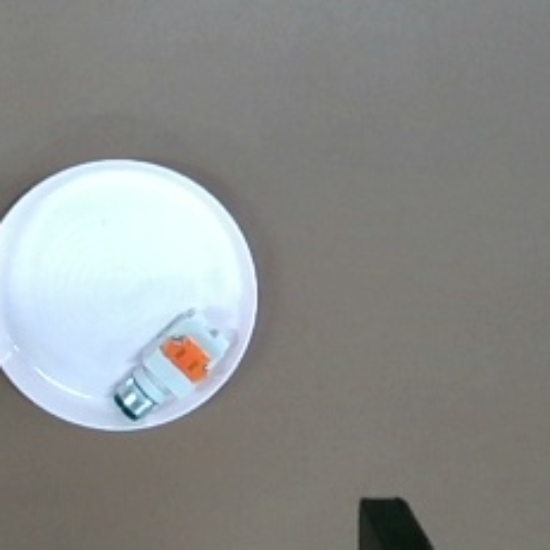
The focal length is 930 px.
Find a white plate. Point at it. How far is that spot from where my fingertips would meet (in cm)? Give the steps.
Where the fingertips would meet: at (88, 515), depth ≈ 16.4 cm
White plate: at (120, 246), depth ≈ 62.2 cm
Ahead = object depth - fingertip depth = 62.2 - 16.4 = 45.8 cm
Right of the fingertips ≈ -0.8 cm
Down from the fingertips ≈ -1.5 cm
Straight-line distance = sqrt(ahead^2 + right^2 + down^2) = sqrt(45.8^2 + (-0.8)^2 + (-1.5)^2) = 45.8 cm
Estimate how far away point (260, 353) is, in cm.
63.7
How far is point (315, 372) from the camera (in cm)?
63.9
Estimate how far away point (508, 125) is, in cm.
61.7
